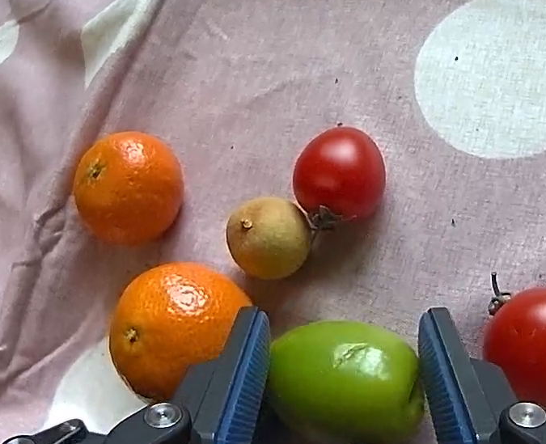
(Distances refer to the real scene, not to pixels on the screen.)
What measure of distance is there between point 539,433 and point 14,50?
0.39m

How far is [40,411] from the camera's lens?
0.600ft

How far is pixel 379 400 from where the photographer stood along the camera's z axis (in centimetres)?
10.3

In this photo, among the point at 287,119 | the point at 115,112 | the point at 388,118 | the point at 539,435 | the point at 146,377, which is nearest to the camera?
the point at 539,435

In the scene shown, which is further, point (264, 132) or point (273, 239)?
point (264, 132)

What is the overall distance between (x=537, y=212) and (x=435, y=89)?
0.06 meters

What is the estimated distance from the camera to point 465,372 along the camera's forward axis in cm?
8.9

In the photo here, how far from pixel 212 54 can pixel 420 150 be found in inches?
4.43

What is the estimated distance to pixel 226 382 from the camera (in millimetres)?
93

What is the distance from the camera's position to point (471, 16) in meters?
0.16

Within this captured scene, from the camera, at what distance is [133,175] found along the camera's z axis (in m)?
0.17

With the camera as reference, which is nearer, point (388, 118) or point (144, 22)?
point (388, 118)

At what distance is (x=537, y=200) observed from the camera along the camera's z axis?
0.13 m

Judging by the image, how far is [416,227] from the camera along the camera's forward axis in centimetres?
14.7

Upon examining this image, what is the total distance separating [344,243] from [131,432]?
0.10 metres

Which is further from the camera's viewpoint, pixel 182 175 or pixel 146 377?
pixel 182 175

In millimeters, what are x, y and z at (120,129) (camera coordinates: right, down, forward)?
(-67, -39, 208)

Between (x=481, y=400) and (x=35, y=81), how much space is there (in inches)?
12.01

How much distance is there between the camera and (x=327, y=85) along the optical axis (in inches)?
7.18

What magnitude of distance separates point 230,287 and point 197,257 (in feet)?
0.14

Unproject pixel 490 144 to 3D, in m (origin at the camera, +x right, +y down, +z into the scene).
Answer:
(0.067, -0.024, 0.143)

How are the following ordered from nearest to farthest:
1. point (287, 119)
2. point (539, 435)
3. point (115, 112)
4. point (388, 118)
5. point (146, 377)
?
point (539, 435) → point (146, 377) → point (388, 118) → point (287, 119) → point (115, 112)

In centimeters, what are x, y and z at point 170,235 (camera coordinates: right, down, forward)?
(-4.0, 0.6, 19.2)
